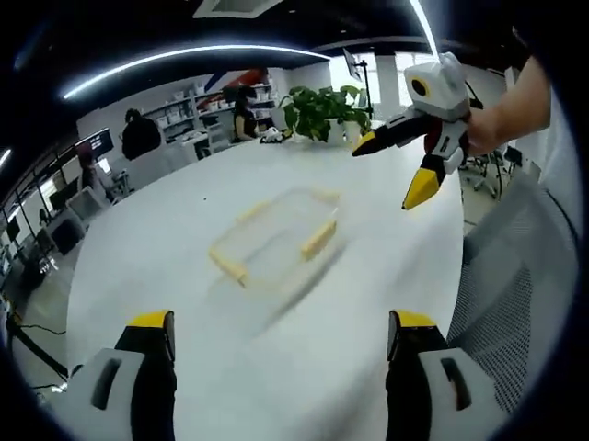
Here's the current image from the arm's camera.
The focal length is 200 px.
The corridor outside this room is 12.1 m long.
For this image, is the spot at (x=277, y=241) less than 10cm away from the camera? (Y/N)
N

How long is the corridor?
The corridor is 12.1 m long.

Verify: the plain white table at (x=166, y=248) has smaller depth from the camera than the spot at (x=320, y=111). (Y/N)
Y

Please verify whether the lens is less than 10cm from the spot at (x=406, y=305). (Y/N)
N

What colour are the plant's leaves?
The plant's leaves are green.

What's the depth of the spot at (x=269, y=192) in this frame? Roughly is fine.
48cm

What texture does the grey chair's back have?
Fine mesh

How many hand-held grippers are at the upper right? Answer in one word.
One

